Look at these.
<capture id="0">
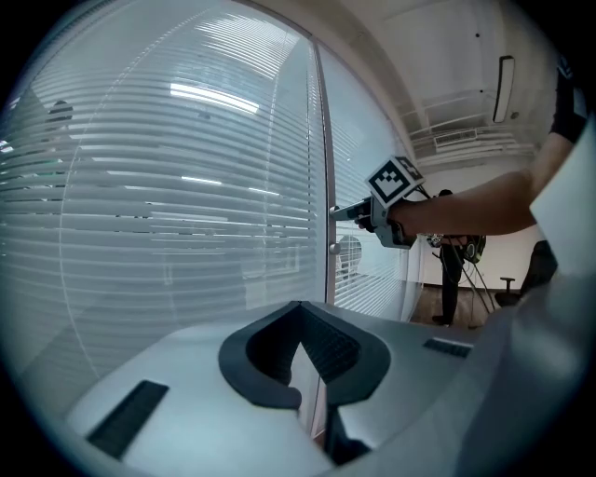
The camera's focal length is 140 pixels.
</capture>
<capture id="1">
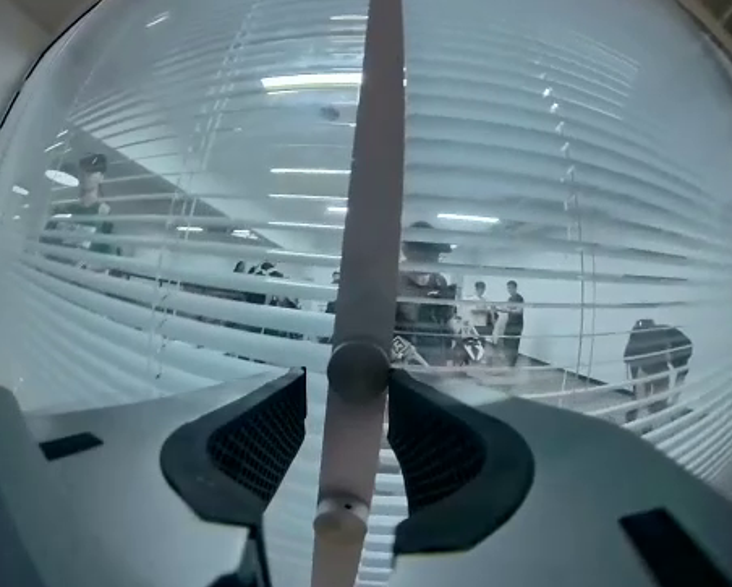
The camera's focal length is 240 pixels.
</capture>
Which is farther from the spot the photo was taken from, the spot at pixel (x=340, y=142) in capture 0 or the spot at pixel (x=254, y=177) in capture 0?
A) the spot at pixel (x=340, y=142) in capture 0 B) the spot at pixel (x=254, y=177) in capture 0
A
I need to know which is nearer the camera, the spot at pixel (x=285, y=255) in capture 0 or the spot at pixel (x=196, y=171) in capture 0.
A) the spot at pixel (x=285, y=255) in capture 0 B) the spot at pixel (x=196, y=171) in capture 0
B
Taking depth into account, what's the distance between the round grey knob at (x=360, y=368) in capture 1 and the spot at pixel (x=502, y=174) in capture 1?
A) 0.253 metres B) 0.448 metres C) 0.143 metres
C
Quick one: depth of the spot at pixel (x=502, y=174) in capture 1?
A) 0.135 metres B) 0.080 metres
A
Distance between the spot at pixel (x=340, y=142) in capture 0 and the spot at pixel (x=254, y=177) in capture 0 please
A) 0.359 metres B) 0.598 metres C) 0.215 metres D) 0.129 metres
A
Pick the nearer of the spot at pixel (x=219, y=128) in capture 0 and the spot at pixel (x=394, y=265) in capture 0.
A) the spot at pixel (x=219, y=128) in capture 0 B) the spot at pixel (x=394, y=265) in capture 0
A
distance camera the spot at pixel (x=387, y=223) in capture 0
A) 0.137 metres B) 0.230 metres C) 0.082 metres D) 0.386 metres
B
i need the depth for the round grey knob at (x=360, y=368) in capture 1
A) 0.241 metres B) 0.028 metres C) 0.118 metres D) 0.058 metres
C
